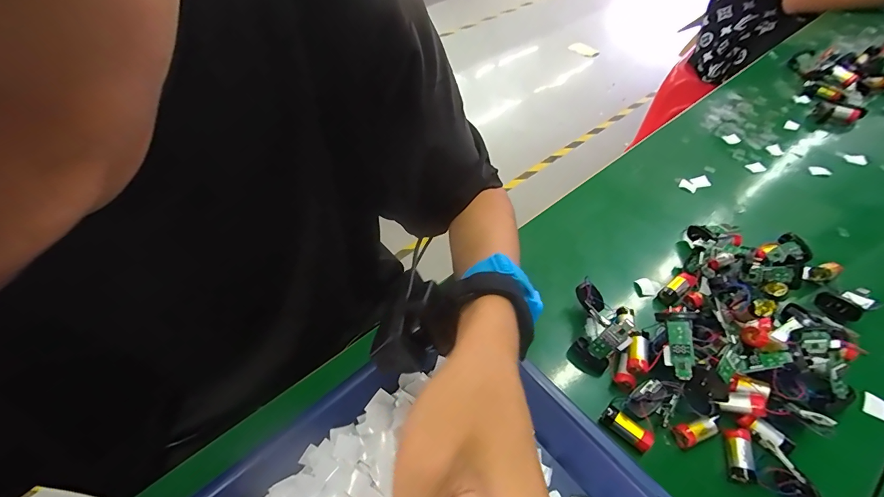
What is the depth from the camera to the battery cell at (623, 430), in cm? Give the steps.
Opposite edges: (604, 410), (651, 446)
True size across the view ≈ 4.6 cm
Size in pixels = √((651 − 604)² + (446 − 410)²) = 59 px
Focal length ≈ 390 px
Distance = focal length × true size / size in pixels = 390 × 4.6 / 59 = 30.4 cm
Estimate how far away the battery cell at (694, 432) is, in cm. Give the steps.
Opposite edges: (671, 432), (718, 416)
True size across the view ≈ 3.8 cm
Size in pixels = √((718 − 671)² + (432 − 416)²) = 50 px
Distance = focal length × true size / size in pixels = 390 × 3.8 / 50 = 29.6 cm
